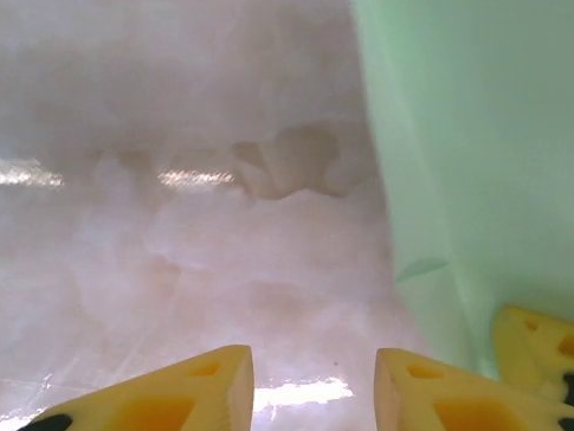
The point at column 157, row 406 to the point at column 40, row 136, how far? In metres, please. Answer in JSON. Answer: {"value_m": 0.097}
Give an estimate of the distance between the point at column 249, row 223 and the point at column 237, row 336. In metres, please. Answer in JSON. Answer: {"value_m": 0.040}
The point at column 40, row 136 is how far from the camera? In metres, please. Answer in JSON. Answer: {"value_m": 0.138}
Depth estimate for the point at column 202, row 423, please. In metres, please. Answer in JSON. Answer: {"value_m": 0.065}
What's the camera depth reading for the point at column 200, row 235? In metres, please. Answer in JSON. Answer: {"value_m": 0.157}
Say the depth of the point at column 157, row 406. In metres, please. Answer in JSON. Answer: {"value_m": 0.074}
Give me the depth of the point at column 249, row 223. In metres, please. Answer in JSON. Answer: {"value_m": 0.163}
How far away does the point at column 275, row 4 sit from the point where this was shot? In metres, please. Answer in JSON. Answer: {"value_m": 0.156}
